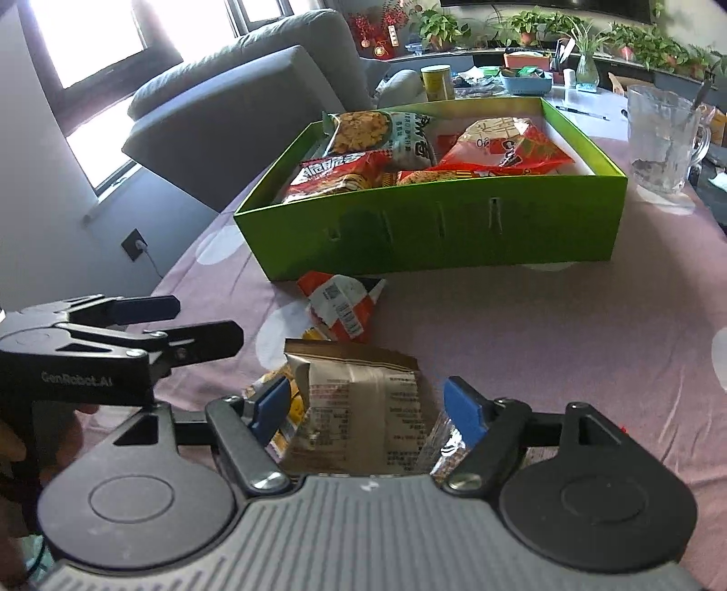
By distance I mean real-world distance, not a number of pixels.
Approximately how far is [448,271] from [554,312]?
8.2cm

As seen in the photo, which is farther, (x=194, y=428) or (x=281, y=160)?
(x=281, y=160)

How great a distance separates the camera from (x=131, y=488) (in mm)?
45

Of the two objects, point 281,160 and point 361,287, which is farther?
point 281,160

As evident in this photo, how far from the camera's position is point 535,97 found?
29.4 centimetres

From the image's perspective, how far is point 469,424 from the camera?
10.0 cm

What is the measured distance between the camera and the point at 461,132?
1.121 feet

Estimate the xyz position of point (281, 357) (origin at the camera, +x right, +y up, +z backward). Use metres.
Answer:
(-0.059, -0.037, -0.223)

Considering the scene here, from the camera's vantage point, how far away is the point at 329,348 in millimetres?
152

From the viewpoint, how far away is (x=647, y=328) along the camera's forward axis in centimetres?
16.0

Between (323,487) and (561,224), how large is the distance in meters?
0.211

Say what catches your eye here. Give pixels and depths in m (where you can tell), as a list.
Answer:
- yellow packet (296, 408)
- glass mug (664, 141)
- brown packet (364, 409): 0.134 m
- green box (436, 237): 0.220 m
- small red packet (346, 309): 0.196 m

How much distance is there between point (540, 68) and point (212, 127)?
1.105m

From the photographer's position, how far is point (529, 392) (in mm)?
162

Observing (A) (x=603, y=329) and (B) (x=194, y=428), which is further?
(A) (x=603, y=329)

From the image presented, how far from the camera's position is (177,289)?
0.319m

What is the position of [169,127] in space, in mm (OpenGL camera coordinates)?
(-429, 381, -566)

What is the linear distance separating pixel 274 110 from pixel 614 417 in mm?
645
